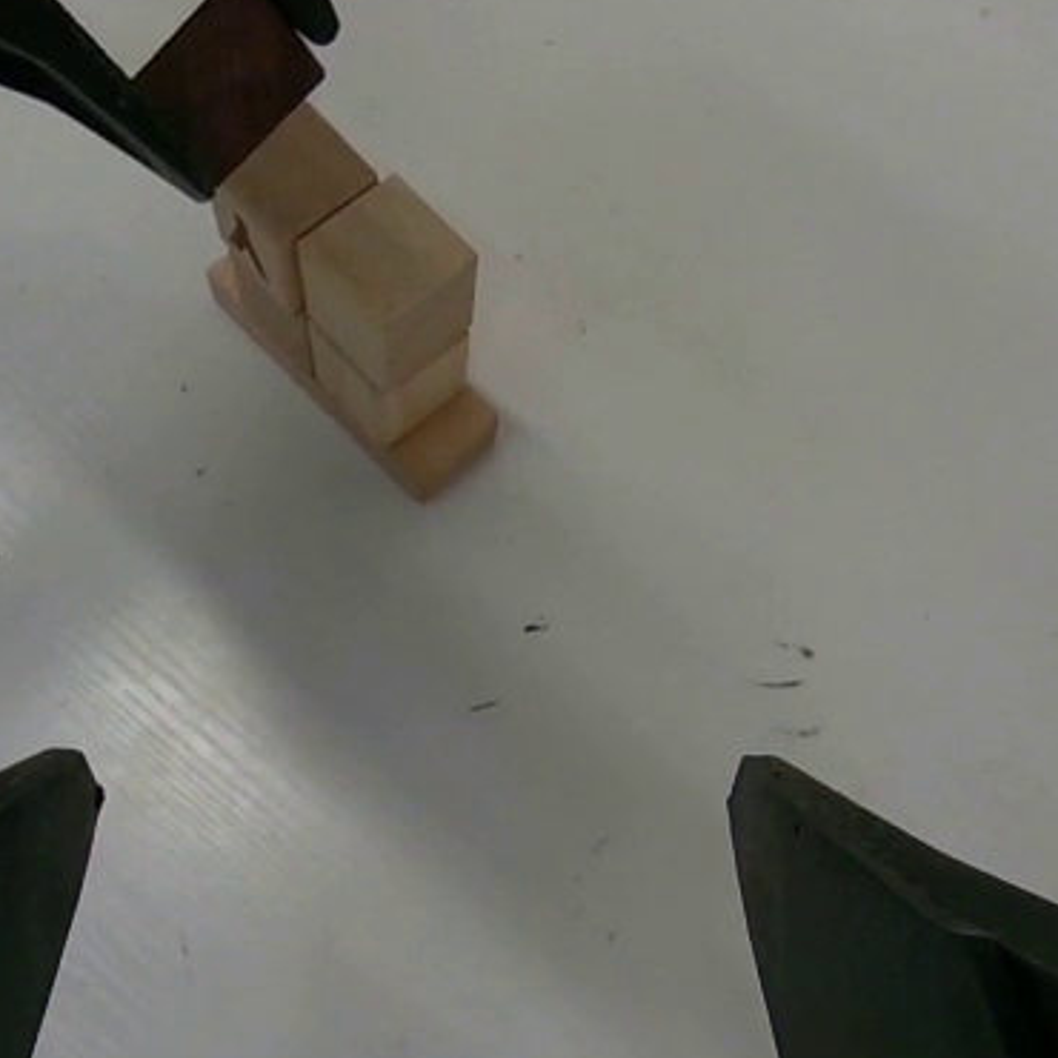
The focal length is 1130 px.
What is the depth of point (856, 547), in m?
0.314
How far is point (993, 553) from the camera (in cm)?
31.5
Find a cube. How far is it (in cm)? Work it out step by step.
Pixel: (301, 172)
Opposite edges: (253, 255), (356, 152)
Apparent size = √((356 - 253)² + (255 - 152)²) = 146 px
Actual size ≈ 3.4 cm
Distance = focal length · actual size / apparent size = 1130 · 3.4 / 146 = 26.3 cm
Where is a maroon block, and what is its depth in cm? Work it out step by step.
Pixel: (233, 72)
Opposite edges: (173, 131), (284, 20)
Apparent size = √((284 - 173)² + (131 - 20)²) = 157 px
Actual size ≈ 2.8 cm
Distance = focal length · actual size / apparent size = 1130 · 2.8 / 157 = 20.2 cm
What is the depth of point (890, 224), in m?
0.343
